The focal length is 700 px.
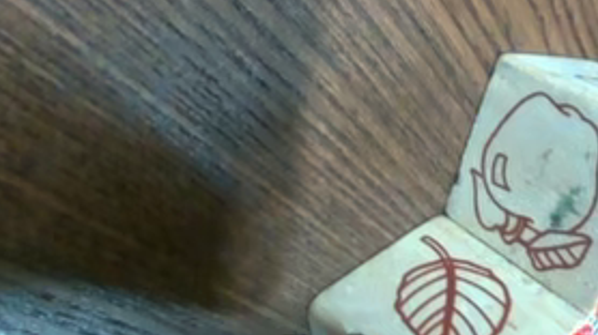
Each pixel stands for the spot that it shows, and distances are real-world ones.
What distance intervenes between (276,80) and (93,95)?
0.02 metres

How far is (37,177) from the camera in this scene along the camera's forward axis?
0.239ft

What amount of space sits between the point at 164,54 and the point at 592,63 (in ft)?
0.26

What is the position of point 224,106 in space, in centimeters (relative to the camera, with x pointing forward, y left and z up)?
(8.2, 0.9, 0.7)

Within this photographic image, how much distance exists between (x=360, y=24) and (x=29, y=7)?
40 millimetres

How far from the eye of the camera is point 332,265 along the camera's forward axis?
0.351 feet

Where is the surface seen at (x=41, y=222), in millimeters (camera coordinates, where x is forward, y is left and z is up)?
(76, 27, -6)

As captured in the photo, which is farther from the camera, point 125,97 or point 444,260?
point 444,260

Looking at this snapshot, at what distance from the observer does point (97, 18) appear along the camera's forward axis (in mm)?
68

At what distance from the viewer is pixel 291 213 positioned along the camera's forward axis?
0.10 meters

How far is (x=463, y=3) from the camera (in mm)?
97

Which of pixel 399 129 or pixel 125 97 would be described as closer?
pixel 125 97

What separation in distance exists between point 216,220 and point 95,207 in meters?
0.02

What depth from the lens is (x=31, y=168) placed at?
0.07 metres

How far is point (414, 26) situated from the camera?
9.3 centimetres

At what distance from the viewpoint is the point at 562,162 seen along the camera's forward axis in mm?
98

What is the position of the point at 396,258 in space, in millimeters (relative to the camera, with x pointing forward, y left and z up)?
(110, -15, -14)

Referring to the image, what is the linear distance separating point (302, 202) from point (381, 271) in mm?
20

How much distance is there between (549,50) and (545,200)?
0.03m

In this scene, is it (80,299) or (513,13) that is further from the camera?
(513,13)

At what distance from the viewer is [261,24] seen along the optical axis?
0.08 m
